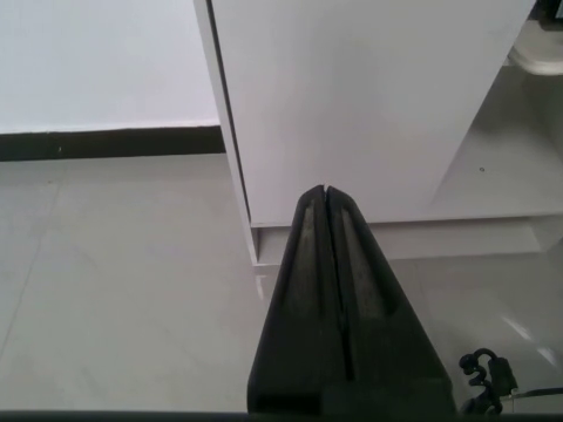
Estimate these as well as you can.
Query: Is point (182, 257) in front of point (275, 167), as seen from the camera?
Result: no
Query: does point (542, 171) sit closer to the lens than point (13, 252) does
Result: yes
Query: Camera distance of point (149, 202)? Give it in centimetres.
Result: 74.1
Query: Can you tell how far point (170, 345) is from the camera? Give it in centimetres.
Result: 60.2
